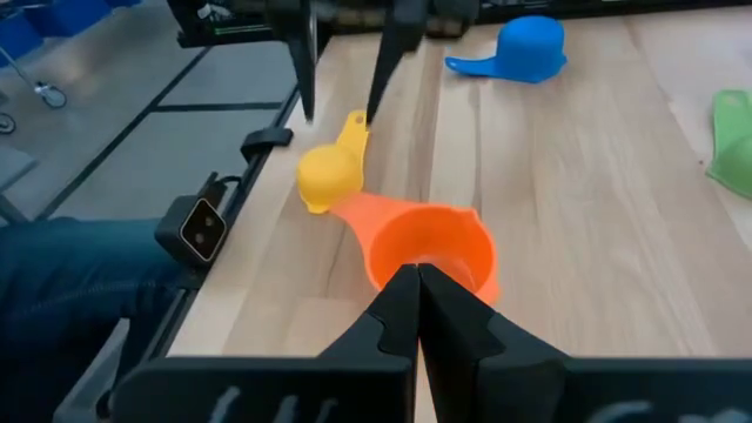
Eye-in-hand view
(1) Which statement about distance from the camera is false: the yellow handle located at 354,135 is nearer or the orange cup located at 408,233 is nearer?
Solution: The yellow handle is nearer
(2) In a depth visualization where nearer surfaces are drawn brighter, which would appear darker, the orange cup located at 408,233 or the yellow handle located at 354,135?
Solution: The yellow handle
